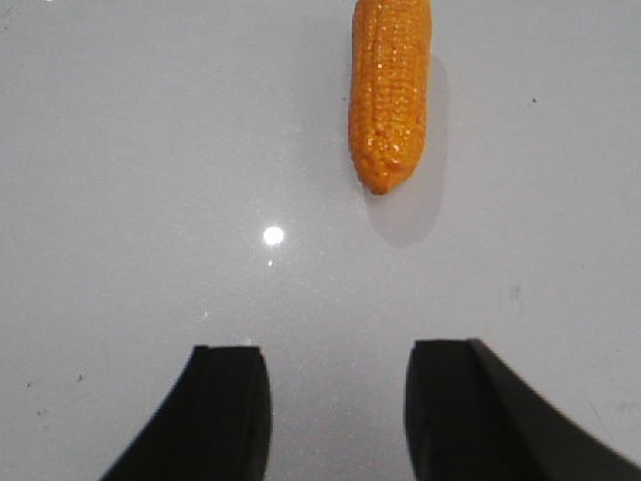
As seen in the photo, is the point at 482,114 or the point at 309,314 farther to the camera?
the point at 482,114

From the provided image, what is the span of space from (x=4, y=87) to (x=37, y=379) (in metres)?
0.203

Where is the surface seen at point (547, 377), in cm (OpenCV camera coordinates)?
(9.5, 5.7, 26.2)

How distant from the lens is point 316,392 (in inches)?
10.59

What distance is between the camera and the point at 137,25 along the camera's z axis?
0.410m

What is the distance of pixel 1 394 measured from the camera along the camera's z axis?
0.283 meters

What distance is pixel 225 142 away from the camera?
349 millimetres

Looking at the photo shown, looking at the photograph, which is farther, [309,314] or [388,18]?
[388,18]

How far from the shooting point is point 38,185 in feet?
1.129

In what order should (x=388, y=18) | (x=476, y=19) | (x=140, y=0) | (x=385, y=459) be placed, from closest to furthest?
1. (x=385, y=459)
2. (x=388, y=18)
3. (x=476, y=19)
4. (x=140, y=0)

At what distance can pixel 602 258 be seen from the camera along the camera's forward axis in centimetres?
28.7

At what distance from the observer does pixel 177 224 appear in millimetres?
322

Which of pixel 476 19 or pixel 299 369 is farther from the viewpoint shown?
pixel 476 19

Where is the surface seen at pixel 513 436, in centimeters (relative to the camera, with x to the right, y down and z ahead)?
(2.6, 2.6, 8.5)

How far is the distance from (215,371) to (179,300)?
201mm

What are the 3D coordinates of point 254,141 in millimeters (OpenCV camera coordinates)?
(-37, -56, 347)

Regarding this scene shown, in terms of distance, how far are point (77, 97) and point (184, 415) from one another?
334 mm

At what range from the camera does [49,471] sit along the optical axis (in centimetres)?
26.3

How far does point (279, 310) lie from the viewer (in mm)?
290

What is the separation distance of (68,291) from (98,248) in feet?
0.087

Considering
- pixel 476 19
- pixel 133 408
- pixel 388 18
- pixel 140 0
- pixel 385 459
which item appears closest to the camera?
pixel 385 459

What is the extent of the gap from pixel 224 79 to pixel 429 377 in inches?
12.12

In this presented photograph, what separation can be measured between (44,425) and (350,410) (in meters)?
0.132
